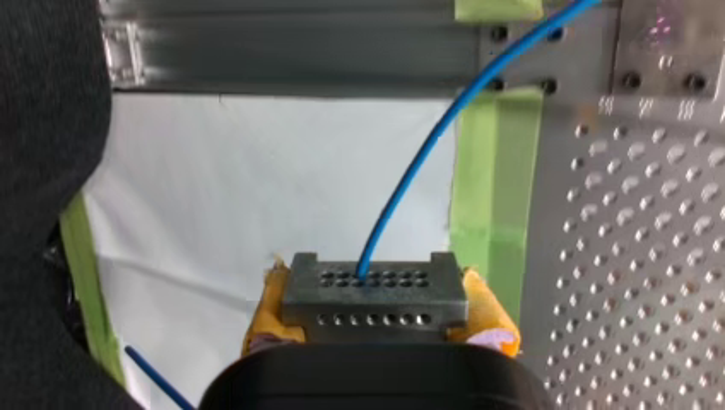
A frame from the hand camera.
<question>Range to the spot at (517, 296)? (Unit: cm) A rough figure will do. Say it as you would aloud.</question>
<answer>thirty-five centimetres</answer>
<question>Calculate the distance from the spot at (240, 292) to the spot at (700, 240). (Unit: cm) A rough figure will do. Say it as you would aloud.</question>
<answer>thirty-five centimetres</answer>
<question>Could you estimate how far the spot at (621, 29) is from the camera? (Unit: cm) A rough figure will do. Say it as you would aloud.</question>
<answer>twenty-seven centimetres</answer>
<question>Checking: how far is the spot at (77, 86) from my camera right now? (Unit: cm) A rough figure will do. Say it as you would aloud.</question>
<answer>forty-two centimetres</answer>
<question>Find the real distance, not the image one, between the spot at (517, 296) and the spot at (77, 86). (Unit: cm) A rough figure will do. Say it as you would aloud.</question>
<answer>thirty-eight centimetres</answer>
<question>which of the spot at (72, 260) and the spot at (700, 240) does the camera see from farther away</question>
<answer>the spot at (72, 260)</answer>
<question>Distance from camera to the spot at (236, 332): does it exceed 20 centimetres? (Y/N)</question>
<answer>Y</answer>
